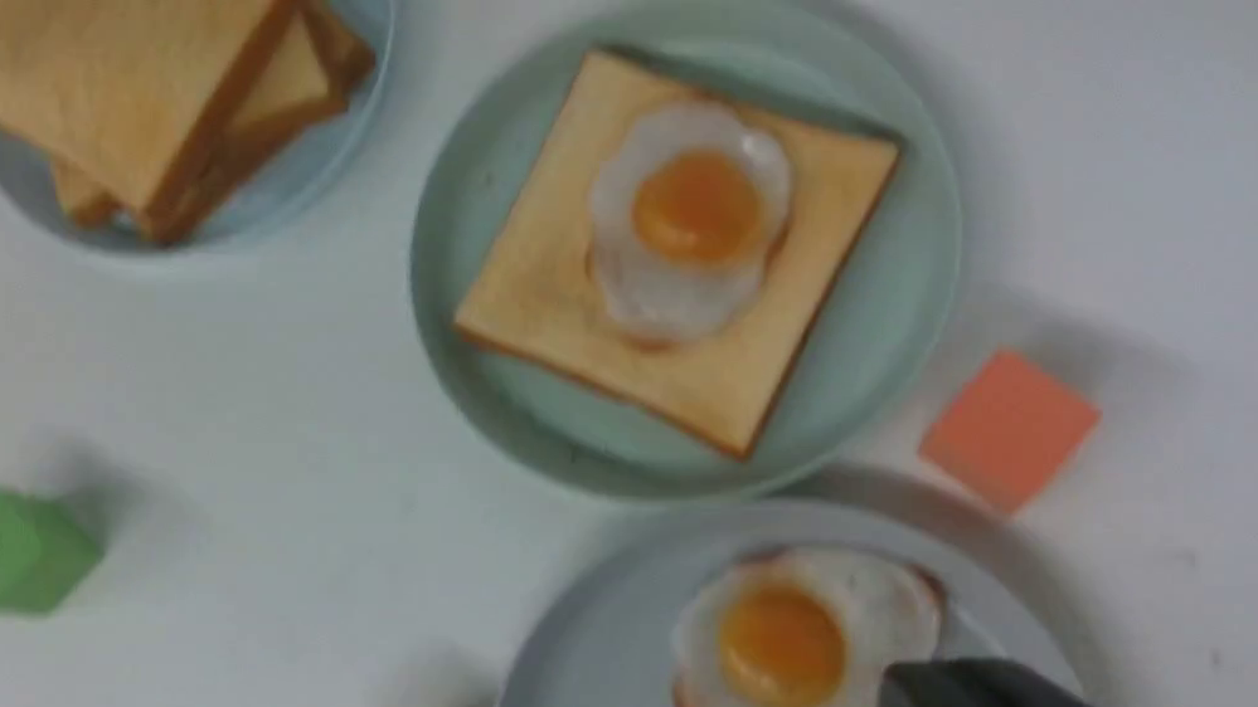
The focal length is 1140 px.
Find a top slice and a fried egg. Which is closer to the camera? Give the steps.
Top slice: pixel (111, 79), depth ~ 42.4 cm
Fried egg: pixel (816, 614), depth ~ 37.5 cm
Compare the depths: 37.5 < 42.4
Answer: fried egg
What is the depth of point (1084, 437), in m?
0.34
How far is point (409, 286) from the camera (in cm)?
42.1
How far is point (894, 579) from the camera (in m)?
0.37
